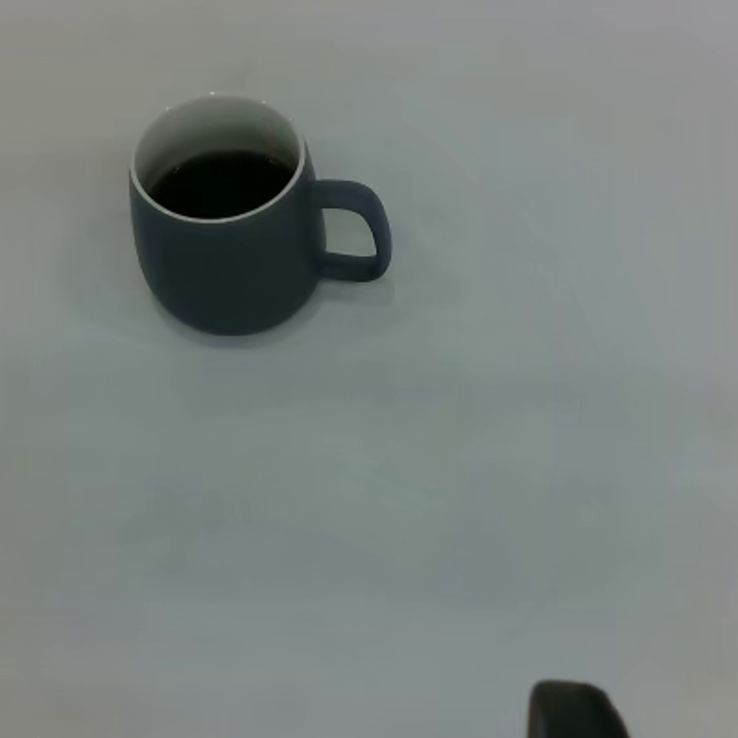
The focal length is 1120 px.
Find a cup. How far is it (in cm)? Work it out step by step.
Pixel: (220, 251)
Edge pixels: (197, 100), (296, 310)
Size in the image = sqrt((296 - 197)^2 + (310 - 100)^2) = 232 px
Actual size ≈ 10.6 cm
Depth = focal length * actual size / size in the image = 1120 * 10.6 / 232 = 51.2 cm
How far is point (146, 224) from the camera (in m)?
0.476
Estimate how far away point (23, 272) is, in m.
0.524
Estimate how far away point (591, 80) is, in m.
0.584
